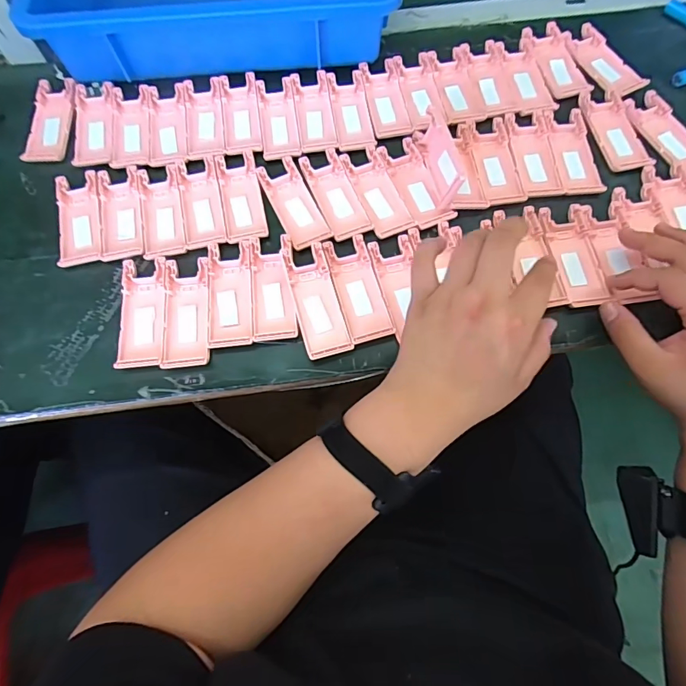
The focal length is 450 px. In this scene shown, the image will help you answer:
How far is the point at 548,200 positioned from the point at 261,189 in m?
0.28

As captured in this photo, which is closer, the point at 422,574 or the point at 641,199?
the point at 422,574

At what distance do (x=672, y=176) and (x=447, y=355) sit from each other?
33.1 cm

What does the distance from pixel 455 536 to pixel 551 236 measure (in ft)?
1.00

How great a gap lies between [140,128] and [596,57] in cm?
50.9

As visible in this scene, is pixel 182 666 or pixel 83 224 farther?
pixel 83 224

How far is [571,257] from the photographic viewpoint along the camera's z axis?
0.42 m

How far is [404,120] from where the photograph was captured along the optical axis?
1.563 ft

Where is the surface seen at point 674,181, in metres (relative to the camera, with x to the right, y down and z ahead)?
(0.326, -0.159, 0.443)

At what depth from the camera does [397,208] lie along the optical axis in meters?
0.44

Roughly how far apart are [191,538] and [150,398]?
0.402 ft

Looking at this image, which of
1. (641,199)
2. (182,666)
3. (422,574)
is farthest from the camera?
(641,199)

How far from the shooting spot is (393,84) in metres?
0.50

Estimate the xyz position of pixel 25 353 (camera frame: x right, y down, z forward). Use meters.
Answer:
(-0.279, 0.010, 0.396)

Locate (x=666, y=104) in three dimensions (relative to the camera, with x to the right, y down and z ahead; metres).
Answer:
(0.338, -0.249, 0.472)

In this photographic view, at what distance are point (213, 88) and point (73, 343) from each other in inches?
12.20

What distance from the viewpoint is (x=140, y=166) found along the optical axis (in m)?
0.46

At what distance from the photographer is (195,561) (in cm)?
31.5

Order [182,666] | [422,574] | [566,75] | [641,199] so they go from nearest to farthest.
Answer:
[182,666]
[422,574]
[641,199]
[566,75]

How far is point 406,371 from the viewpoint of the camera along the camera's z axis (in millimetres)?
333

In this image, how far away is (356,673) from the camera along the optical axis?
0.26 meters

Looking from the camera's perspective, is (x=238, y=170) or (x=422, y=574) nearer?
(x=422, y=574)

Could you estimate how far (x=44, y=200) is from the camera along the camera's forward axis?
45.5 centimetres
